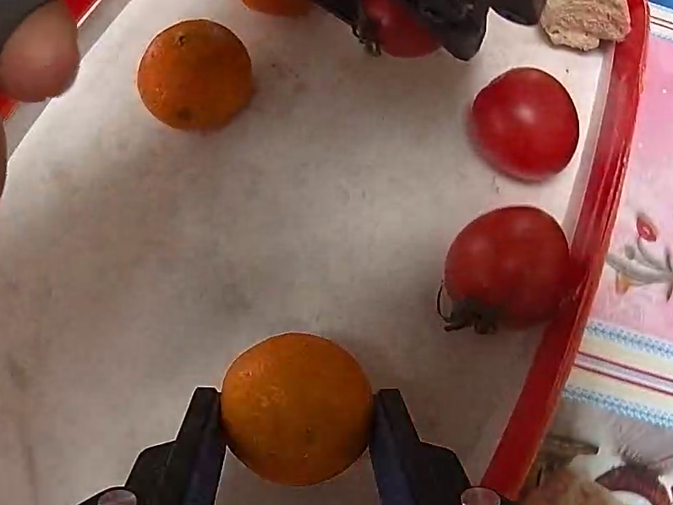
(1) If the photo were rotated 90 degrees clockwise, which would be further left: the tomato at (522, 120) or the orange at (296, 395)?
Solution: the orange
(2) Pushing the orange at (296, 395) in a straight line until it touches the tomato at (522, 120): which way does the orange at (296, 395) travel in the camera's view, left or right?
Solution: right
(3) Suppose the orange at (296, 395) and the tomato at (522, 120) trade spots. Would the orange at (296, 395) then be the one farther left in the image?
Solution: no
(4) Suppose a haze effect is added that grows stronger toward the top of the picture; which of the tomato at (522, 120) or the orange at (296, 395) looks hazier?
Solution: the tomato
